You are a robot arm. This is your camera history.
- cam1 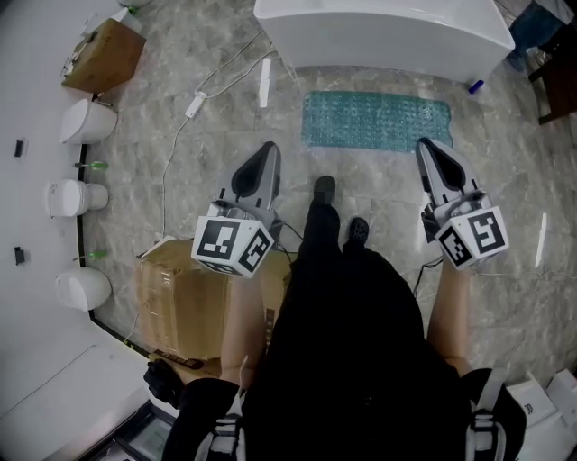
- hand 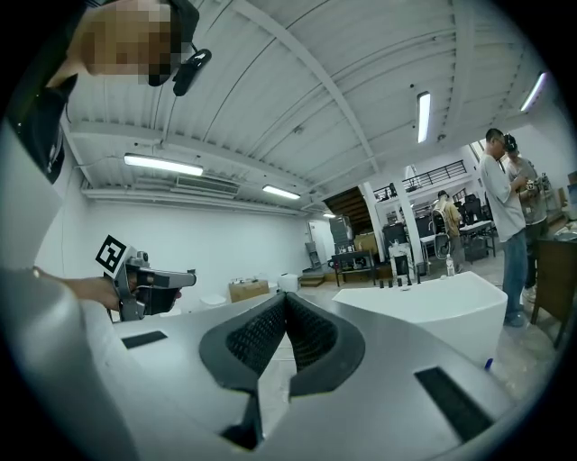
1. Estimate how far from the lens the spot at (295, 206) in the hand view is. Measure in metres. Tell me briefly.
Approximately 5.13 m.
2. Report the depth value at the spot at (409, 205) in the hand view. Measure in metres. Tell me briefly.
Looks like 2.58 m.
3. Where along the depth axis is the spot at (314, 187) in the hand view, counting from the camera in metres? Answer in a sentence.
I'd say 3.45 m.
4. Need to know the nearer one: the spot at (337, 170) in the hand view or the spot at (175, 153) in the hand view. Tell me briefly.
Looks like the spot at (175, 153) in the hand view.
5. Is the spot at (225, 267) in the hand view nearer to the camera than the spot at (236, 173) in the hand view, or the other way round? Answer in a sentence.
The spot at (236, 173) in the hand view sits closer.
